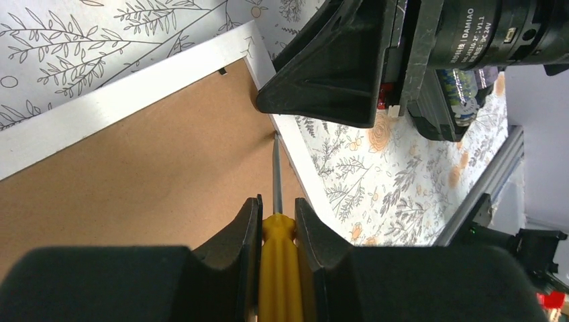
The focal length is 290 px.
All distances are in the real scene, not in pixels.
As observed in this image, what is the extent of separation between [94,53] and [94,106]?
37 mm

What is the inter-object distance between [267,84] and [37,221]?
146mm

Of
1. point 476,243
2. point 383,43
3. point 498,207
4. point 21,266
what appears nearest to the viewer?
point 21,266

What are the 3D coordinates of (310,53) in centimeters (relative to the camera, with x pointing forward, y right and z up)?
(16.6, 1.4, 6.4)

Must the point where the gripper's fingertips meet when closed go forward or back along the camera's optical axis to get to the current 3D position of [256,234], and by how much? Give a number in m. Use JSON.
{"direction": "back", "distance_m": 0.052}

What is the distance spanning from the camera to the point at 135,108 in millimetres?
158

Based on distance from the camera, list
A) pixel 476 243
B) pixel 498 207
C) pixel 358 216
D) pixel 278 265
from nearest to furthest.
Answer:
pixel 278 265
pixel 358 216
pixel 476 243
pixel 498 207

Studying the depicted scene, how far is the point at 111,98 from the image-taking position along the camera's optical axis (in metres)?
0.151

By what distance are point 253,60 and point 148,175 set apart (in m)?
0.100

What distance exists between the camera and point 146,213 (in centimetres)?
17.0

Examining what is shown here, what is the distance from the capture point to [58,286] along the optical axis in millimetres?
31

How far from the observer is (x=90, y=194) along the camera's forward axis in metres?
0.153

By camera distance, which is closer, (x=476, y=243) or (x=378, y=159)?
(x=378, y=159)

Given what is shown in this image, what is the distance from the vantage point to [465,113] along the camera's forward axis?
0.325 metres

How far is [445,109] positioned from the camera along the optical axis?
31.1 cm

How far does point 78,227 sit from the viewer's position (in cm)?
15.1

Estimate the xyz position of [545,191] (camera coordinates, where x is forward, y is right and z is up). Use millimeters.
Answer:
(694, 632, -67)

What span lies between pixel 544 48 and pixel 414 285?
187 mm

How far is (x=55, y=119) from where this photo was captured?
5.48 inches

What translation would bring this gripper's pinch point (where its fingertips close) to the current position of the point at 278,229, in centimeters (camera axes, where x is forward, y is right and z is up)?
(-3.8, -0.1, -0.6)

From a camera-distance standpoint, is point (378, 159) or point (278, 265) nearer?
point (278, 265)

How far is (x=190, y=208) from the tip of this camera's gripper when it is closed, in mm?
70

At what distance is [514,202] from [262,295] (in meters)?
0.803

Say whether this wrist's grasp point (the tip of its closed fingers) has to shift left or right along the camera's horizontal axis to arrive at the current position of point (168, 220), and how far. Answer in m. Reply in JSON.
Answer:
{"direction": "left", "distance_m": 0.071}

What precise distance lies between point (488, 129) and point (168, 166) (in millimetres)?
566

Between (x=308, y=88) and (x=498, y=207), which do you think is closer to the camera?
(x=308, y=88)

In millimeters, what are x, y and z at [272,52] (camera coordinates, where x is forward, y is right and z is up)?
(231, -11, 89)
